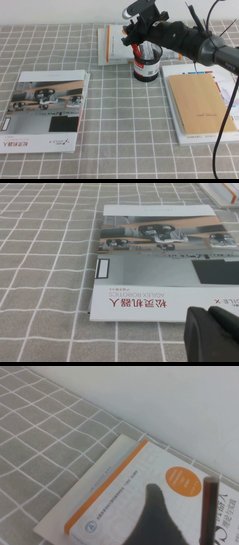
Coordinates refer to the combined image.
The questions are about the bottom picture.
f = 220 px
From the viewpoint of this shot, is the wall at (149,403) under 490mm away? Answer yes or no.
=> yes
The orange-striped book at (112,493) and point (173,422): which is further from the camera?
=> Point (173,422) lies farther out.
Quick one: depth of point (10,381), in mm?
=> The depth is 422mm.
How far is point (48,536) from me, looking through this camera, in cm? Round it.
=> I'd say 24cm.
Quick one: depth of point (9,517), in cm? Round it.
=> That's 24cm.
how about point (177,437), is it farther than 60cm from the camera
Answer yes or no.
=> no
